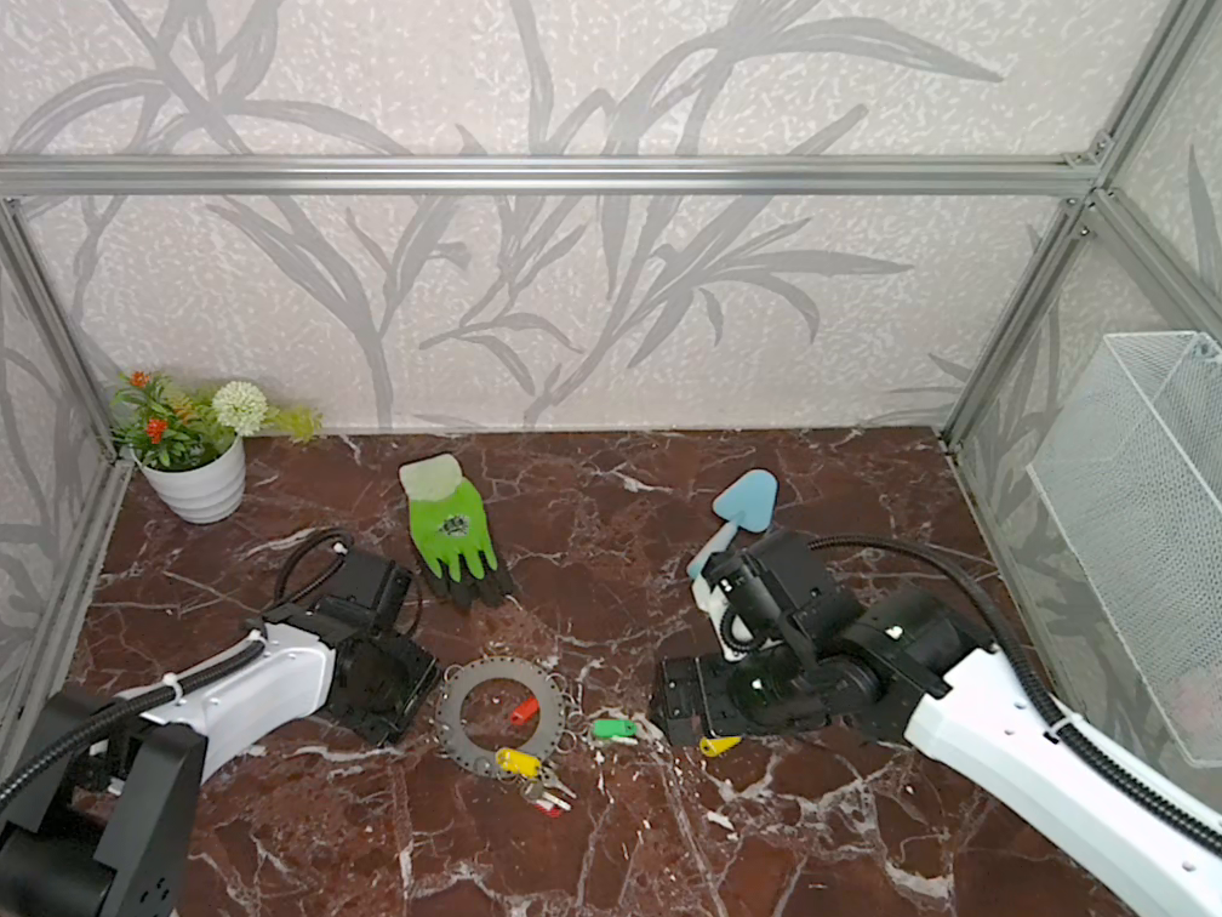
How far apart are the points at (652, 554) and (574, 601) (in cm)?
12.1
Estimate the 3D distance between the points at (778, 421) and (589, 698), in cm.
53.6
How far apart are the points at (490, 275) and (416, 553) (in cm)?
35.0
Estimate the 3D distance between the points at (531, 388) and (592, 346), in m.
0.10
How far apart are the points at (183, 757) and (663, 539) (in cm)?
75.5
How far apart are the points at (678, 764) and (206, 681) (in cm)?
54.9
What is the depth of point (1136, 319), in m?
0.94
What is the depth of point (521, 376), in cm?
120.6
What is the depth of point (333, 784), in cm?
91.8
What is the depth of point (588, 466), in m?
1.20
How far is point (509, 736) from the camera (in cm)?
95.0
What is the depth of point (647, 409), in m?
1.25
